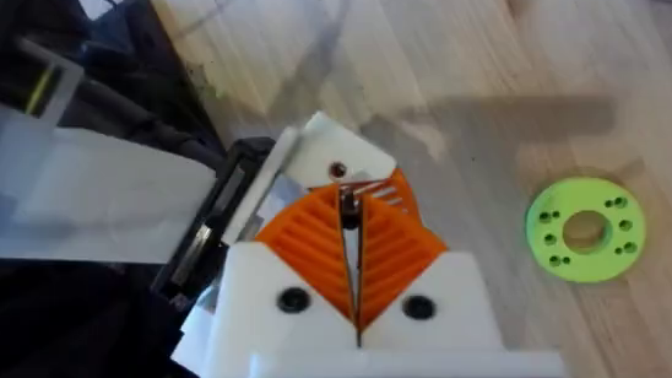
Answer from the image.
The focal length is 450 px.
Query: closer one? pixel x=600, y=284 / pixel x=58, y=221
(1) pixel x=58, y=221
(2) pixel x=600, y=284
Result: (1)
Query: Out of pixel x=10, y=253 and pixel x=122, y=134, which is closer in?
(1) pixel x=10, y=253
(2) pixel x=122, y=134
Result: (1)
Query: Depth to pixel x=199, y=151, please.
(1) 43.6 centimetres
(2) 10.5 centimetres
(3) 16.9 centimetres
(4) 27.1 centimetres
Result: (4)
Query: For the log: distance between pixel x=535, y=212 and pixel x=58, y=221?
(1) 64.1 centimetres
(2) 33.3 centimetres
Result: (2)
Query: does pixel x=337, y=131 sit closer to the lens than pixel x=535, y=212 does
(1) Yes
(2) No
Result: (1)
